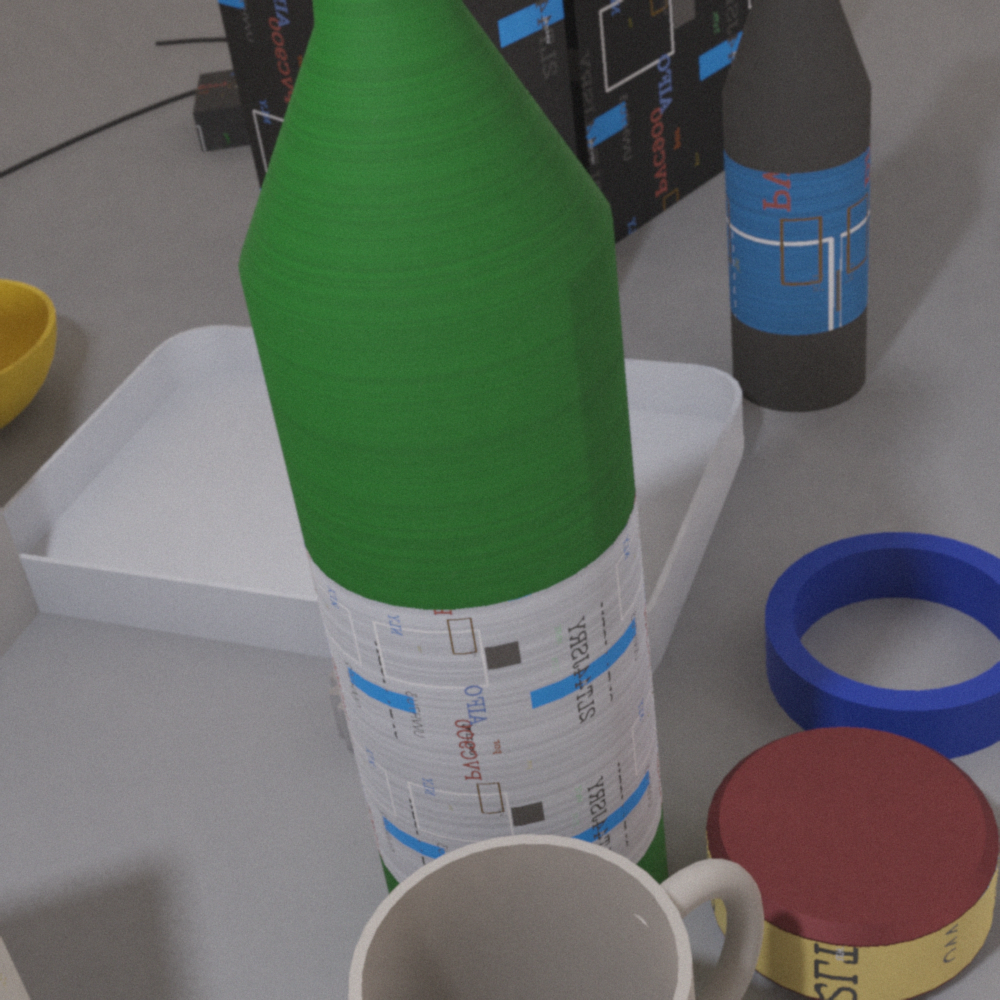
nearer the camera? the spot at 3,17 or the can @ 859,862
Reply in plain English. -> It looks like the can @ 859,862 is nearer.
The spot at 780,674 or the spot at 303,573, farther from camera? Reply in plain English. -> The more distant is the spot at 303,573.
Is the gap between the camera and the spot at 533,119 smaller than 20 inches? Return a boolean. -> True
